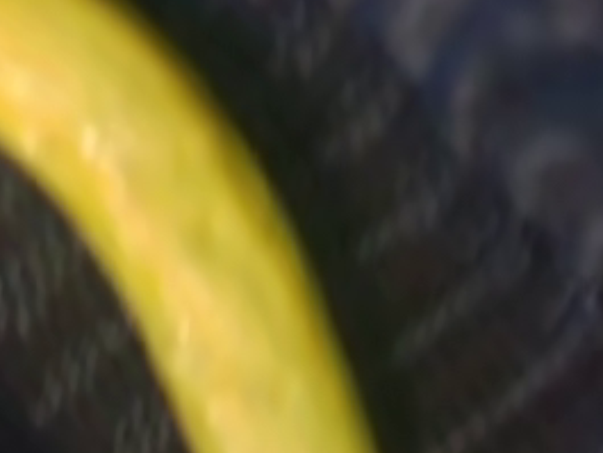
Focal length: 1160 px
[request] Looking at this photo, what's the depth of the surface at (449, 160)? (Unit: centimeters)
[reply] 34.3cm or so.
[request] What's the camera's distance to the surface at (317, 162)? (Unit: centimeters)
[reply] The surface at (317, 162) sits about 33.9cm away.
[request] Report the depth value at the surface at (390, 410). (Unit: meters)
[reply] Approximately 0.338m.
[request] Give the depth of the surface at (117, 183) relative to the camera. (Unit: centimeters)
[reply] 31.0cm or so.
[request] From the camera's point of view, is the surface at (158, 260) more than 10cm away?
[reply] Yes
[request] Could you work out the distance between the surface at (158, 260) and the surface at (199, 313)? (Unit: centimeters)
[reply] I get 1.8cm.
